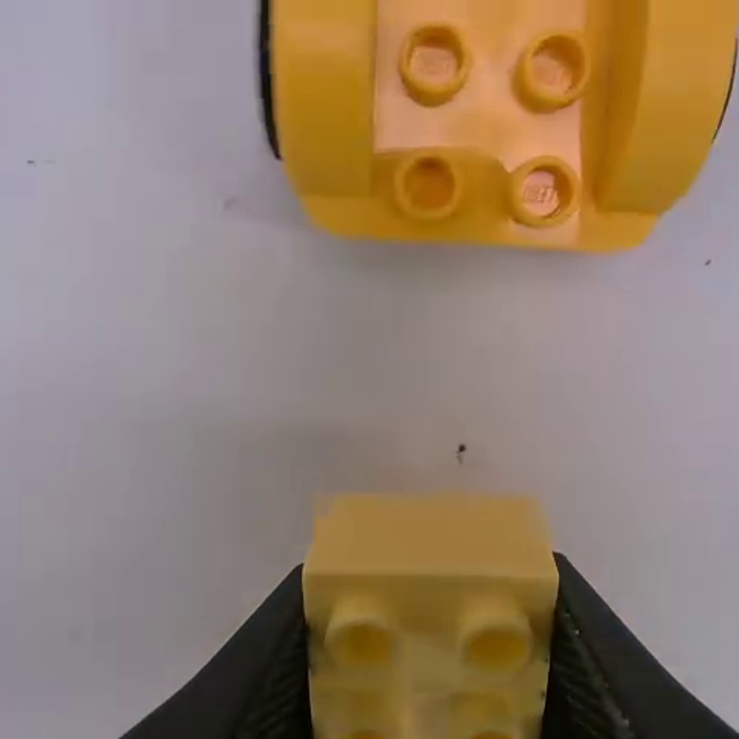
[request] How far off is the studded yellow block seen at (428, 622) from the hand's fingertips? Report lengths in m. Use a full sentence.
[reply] The studded yellow block seen at (428, 622) sits 0.019 meters from the gripper's fingertips.
